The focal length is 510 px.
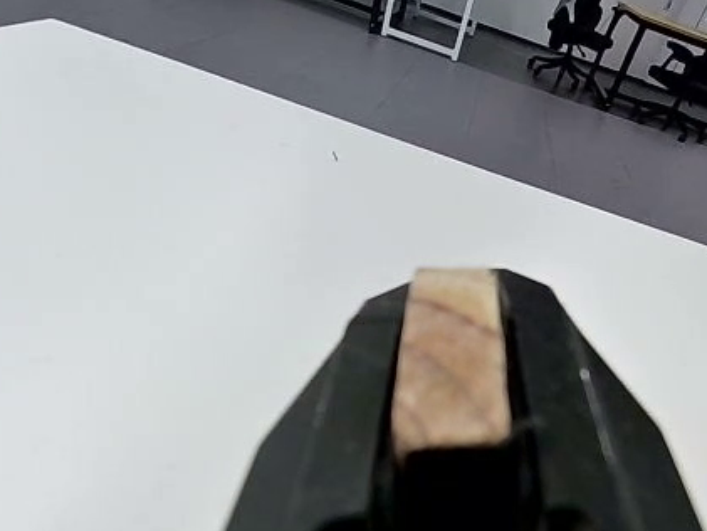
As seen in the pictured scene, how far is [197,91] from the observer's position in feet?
1.668

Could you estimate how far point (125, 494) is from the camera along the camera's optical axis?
20.4 cm

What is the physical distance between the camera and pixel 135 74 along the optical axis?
514 mm

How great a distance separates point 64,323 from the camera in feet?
0.872

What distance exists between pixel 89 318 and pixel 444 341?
0.818ft

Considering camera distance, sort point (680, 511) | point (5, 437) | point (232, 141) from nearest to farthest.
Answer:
point (680, 511), point (5, 437), point (232, 141)

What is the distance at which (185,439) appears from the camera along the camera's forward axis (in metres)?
0.225

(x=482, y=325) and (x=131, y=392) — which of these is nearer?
(x=482, y=325)

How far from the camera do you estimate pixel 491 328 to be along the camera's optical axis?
0.220ft

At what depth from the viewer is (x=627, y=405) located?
5.7 centimetres

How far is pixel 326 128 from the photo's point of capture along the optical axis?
504 millimetres

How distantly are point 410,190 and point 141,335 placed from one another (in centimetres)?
25.5

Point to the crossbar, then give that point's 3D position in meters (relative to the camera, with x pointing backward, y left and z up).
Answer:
[452,378], at (-0.063, -0.013, -0.014)

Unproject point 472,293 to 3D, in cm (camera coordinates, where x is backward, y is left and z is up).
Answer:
(-7.3, -1.8, -0.4)

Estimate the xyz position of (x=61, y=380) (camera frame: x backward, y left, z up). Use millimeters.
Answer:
(-240, 125, -50)

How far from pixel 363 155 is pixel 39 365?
1.016 ft

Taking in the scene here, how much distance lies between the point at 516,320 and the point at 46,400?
0.740ft

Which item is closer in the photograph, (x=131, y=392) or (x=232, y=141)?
(x=131, y=392)
